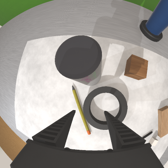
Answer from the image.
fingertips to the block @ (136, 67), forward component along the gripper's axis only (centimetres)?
1.2
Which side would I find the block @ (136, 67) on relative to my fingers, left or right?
right
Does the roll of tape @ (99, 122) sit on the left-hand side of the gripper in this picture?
No
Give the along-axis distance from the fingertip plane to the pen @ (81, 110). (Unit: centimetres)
4.2
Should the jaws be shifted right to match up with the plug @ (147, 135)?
Yes
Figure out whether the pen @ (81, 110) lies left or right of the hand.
left
